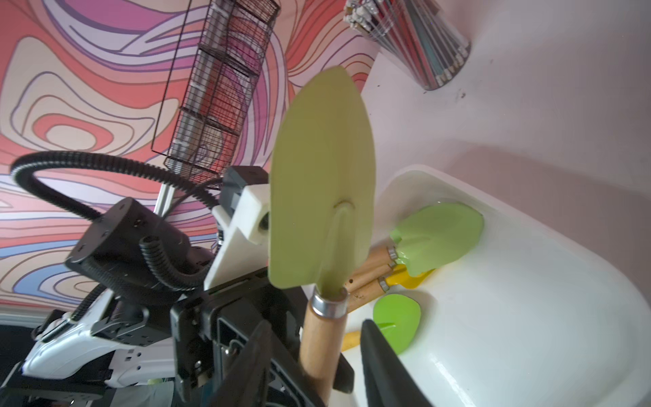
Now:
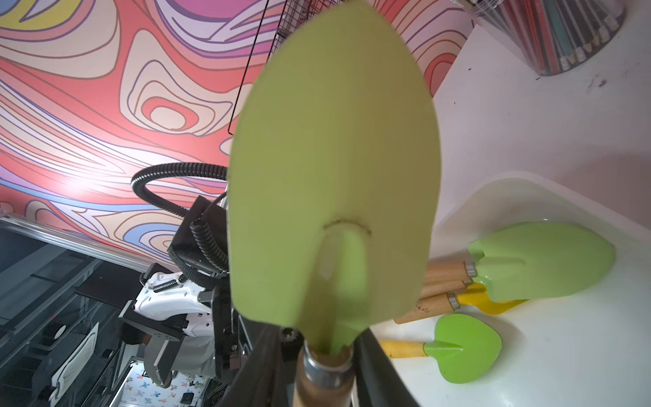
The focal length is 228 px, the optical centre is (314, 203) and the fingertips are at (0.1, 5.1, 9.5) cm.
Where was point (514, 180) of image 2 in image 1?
[414, 172]
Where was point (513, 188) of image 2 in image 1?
[414, 179]
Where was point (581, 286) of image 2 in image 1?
[466, 249]
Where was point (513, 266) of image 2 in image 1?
[422, 243]
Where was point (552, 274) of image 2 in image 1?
[448, 244]
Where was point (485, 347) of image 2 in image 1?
[410, 318]
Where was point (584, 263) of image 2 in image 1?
[465, 231]
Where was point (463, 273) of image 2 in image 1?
[387, 257]
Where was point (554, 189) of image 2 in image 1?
[440, 176]
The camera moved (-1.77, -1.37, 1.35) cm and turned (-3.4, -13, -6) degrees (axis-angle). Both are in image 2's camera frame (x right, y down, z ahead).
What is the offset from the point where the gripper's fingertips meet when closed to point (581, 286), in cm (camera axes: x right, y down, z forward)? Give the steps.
Match in image 1: (466, 249)
Lens distortion: small
With the camera's turn undone = (466, 249) rotated by (3.4, 13, 6) degrees = (546, 265)
Disparity in x = 546 - 581 = -35 px
Pixels from centre = 546 - 314 = 232 px
Depth = (focal length · move right - pixels from centre · move ahead) / disparity = (228 · (-1.77) - 232 · 1.35) / (-35) = (-403.56 - 313.2) / (-35) = -716.76 / (-35) = 20.5 cm
Right of the camera ≈ 24.2 cm
Down from the camera ≈ 7.0 cm
From the fingertips = (right, down, depth) - fingertips = (24.2, 7.0, 20.5) - (0.1, 5.1, 9.5) = (24.1, 1.9, 11.0) cm
Between the fingers? no
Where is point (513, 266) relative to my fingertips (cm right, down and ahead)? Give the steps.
Match in image 1: (422, 243)
Lens distortion: small
With the camera's turn undone = (422, 243) rotated by (3.4, 13, 6) degrees = (487, 250)
Disparity in x = 487 - 513 = -26 px
Pixels from centre = 487 - 314 = 173 px
Depth = (focal length · move right - pixels from centre · move ahead) / disparity = (228 · (-1.77) - 173 · 1.35) / (-26) = (-403.56 - 233.55) / (-26) = -637.11 / (-26) = 24.5 cm
Right of the camera ≈ 21.5 cm
Down from the camera ≈ 6.3 cm
From the fingertips = (right, down, depth) - fingertips = (21.5, 6.3, 24.5) - (0.1, 5.1, 9.5) = (21.4, 1.2, 15.0) cm
Between the fingers? no
